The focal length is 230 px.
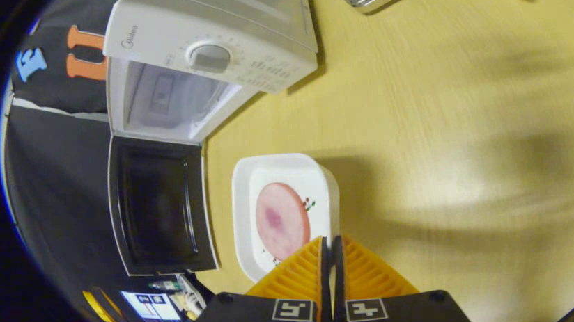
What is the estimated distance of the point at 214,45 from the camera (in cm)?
17.6

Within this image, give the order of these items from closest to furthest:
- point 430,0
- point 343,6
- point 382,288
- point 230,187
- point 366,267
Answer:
point 382,288
point 366,267
point 430,0
point 343,6
point 230,187

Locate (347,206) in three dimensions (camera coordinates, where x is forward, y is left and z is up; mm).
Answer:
(219, -60, -53)

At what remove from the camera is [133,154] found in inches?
16.58

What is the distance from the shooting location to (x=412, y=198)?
0.167 meters

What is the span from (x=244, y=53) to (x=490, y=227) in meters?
0.283

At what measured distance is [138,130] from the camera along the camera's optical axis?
42.3cm

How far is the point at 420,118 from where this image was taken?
0.164 meters

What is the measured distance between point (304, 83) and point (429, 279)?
11.63 inches

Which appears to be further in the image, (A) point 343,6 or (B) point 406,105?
(A) point 343,6

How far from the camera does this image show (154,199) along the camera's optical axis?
444 millimetres

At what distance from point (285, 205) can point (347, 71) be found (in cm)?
17.6

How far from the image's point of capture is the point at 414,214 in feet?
0.538

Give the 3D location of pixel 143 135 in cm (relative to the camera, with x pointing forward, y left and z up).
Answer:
(43.5, 33.5, 5.8)

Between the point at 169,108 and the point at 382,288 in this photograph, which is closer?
the point at 382,288

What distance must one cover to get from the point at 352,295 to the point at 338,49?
277 mm

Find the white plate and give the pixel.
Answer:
[322,195]

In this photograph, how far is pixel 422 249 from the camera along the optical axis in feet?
0.505
